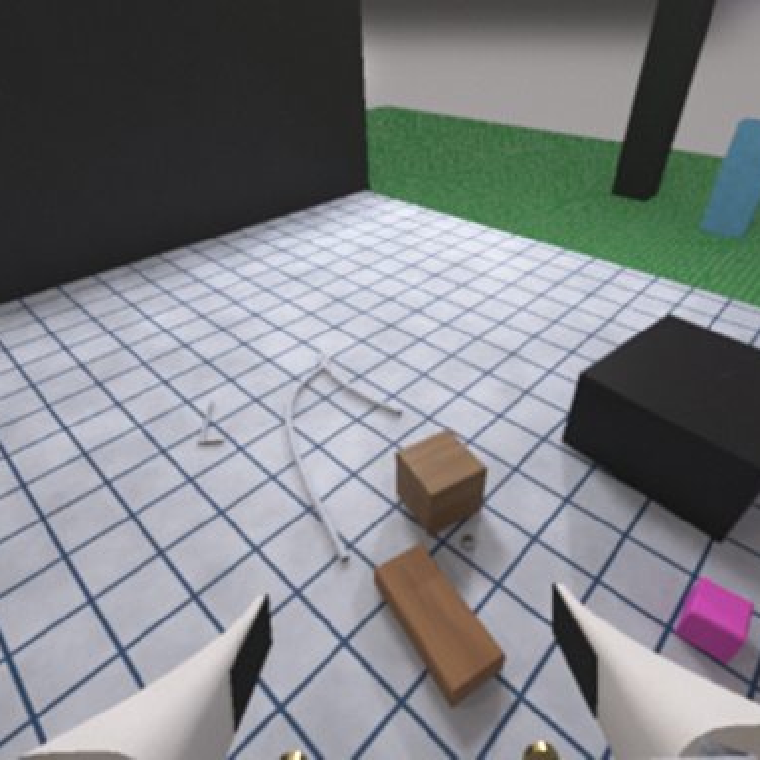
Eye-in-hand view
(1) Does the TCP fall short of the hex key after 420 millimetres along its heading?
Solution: Nope
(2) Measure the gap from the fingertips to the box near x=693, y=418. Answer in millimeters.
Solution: 281 millimetres
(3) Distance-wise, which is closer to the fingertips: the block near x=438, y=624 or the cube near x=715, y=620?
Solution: The block
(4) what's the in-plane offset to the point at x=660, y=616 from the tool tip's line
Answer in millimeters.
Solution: Right by 156 millimetres, down by 104 millimetres
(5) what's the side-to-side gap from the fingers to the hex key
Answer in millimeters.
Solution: Left by 174 millimetres
